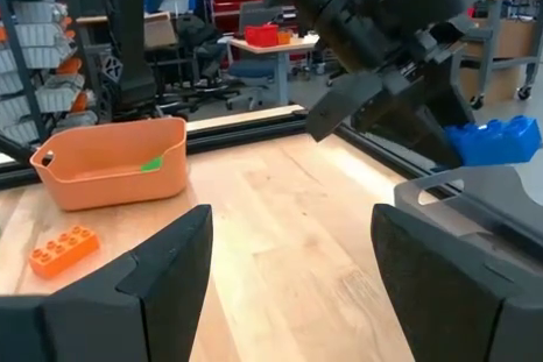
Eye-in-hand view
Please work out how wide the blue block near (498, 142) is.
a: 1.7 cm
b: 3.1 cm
b
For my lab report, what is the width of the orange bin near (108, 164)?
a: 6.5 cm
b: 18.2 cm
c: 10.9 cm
b
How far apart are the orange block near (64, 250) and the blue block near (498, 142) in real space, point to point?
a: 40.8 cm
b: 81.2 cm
a
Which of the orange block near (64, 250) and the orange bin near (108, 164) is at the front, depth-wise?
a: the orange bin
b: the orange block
b
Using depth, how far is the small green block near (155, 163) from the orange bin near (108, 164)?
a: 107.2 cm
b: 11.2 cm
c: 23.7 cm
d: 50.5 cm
b
